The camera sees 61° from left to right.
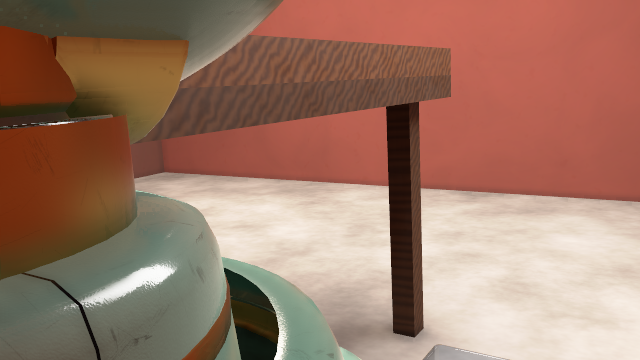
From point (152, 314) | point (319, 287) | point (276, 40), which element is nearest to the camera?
point (152, 314)

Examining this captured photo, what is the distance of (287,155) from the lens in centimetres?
375.8

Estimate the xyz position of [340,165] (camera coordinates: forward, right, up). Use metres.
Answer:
(3.541, 0.133, 0.094)

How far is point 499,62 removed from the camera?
2.894 meters

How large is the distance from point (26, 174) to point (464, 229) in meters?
2.342

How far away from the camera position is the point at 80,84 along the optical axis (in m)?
0.146

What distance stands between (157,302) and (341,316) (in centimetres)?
147.0

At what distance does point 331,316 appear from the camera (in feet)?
5.072

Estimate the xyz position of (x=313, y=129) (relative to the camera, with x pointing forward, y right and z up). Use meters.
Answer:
(3.605, -0.043, 0.334)

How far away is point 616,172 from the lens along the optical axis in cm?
268.7

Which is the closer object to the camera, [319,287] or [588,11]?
[319,287]

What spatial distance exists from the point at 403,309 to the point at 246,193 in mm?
2122

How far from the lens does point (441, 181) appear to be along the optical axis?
318.7 cm

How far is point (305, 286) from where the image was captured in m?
1.785

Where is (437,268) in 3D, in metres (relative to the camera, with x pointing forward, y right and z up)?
(1.886, 0.406, -0.306)

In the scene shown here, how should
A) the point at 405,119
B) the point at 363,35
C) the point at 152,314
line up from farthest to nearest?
the point at 363,35 > the point at 405,119 > the point at 152,314

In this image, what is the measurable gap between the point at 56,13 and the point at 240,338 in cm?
18.3

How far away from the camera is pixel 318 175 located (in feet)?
11.969

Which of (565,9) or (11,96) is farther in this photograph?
(565,9)

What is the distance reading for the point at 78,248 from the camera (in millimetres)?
127

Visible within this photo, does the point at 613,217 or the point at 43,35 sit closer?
the point at 43,35

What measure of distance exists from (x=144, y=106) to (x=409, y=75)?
1.039 m

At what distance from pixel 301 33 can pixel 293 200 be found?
3.740 ft
